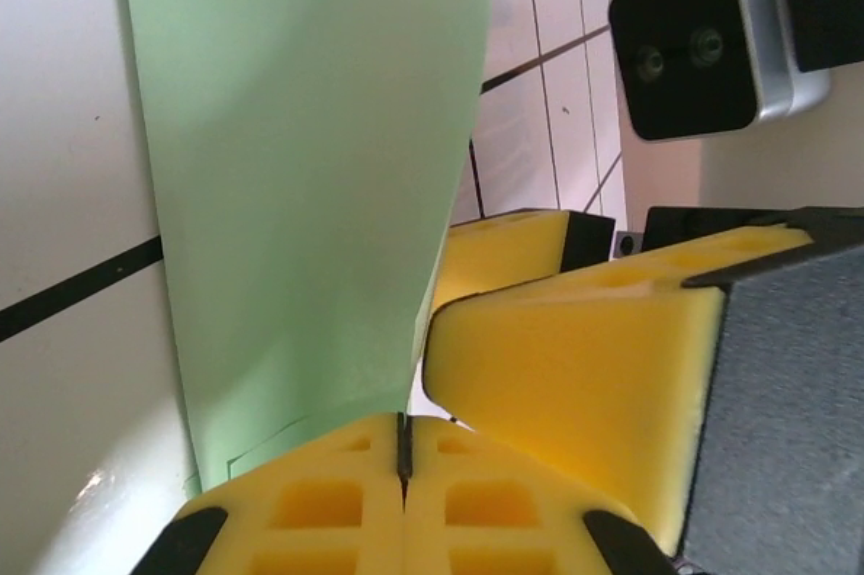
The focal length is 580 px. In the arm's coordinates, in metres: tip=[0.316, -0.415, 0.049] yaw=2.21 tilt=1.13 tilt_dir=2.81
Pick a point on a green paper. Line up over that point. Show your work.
Green paper: at (310, 80)
Where the gripper would land: (405, 444)
Offset right in the image ≈ 0.018 m, after correcting for the viewing angle (in raw pixels, the point is left of the landing spot)
Offset up in the image ≈ 0.073 m
Image right, in the arm's axes = (cos(yaw), sin(yaw)) = (cos(2.21), sin(2.21)) = (-0.597, 0.803)
Image up, in the arm's axes = (-sin(yaw), cos(yaw)) = (-0.803, -0.597)
Move = offset right * image right + offset up * image up = 0.018 * (-0.597, 0.803) + 0.073 * (-0.803, -0.597) = (-0.069, -0.029) m
New position = tip + move = (0.316, -0.415) + (-0.069, -0.029) = (0.247, -0.444) m
Distance to move = sqrt((-0.069)^2 + (-0.029)^2) = 0.075 m
Lined up before moving (within 0.02 m)? 0.075 >= 0.02, so no
